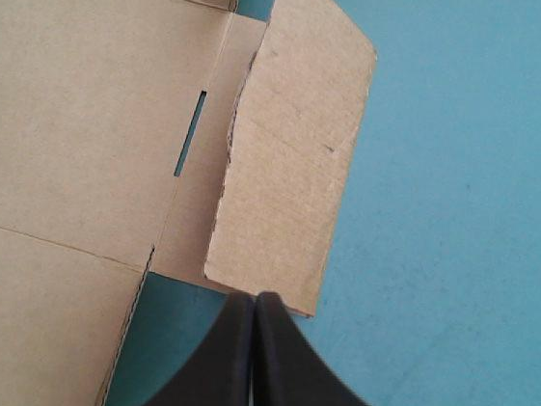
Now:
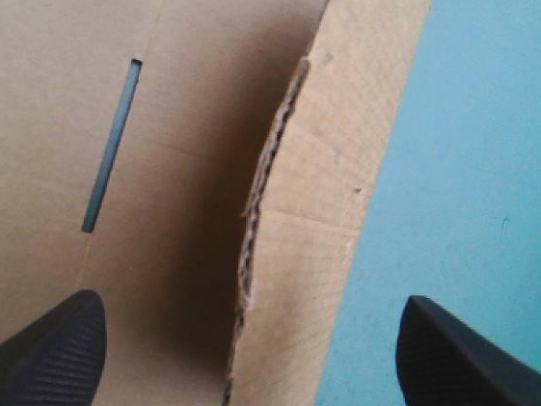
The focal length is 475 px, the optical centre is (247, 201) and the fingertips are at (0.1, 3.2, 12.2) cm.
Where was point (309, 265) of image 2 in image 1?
[284, 168]
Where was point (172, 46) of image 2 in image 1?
[222, 83]
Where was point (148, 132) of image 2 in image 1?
[208, 126]
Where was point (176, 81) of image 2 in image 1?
[223, 99]
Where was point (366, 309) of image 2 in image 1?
[357, 241]
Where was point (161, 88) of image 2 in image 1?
[215, 103]
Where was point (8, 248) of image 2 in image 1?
[138, 182]
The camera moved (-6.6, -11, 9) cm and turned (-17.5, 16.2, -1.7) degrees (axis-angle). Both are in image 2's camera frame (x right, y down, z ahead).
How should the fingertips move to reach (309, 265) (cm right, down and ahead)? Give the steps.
In image 1: (284, 168)
Lens distortion: small
Without the rotation = (284, 168) rotated by (17.5, -16.2, 1.7) degrees = (148, 10)
Parallax in y = 10 - 265 = -255 px
Pixels from centre = 10 - 201 = -191 px
Depth = (focal length × move down - pixels from centre × move ahead) / parallax = (475 × (-11) - (-191) × 9) / (-255) = (-5225 - (-1719)) / (-255) = -3506 / (-255) = 13.7 cm
Right of the camera = (x - centre x) × depth / focal length = (309 - 247) × 13.7 / 475 = 1.8 cm
Down from the camera = (y - centre y) × depth / focal length = (265 - 201) × 13.7 / 475 = 1.8 cm
From the fingertips = (right, down, depth) - fingertips = (1.8, 1.8, 13.7) - (0.1, 3.2, 12.2) = (1.7, -1.4, 1.5) cm
Between the fingers? no
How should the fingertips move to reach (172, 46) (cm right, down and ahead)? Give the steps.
In image 1: (222, 83)
Lens distortion: small
Without the rotation = (222, 83) rotated by (17.5, -16.2, 1.7) degrees = (73, -107)
Parallax in y = -107 - 46 = -153 px
Pixels from centre = -107 - 201 = -308 px
Depth = (focal length × move down - pixels from centre × move ahead) / parallax = (475 × (-11) - (-308) × 9) / (-153) = (-5225 - (-2772)) / (-153) = -2453 / (-153) = 16.0 cm
Right of the camera = (x - centre x) × depth / focal length = (172 - 247) × 16.0 / 475 = -2.5 cm
Down from the camera = (y - centre y) × depth / focal length = (46 - 201) × 16.0 / 475 = -5.2 cm
From the fingertips = (right, down, depth) - fingertips = (-2.5, -5.2, 16.0) - (0.1, 3.2, 12.2) = (-2.6, -8.4, 3.8) cm
Between the fingers? no
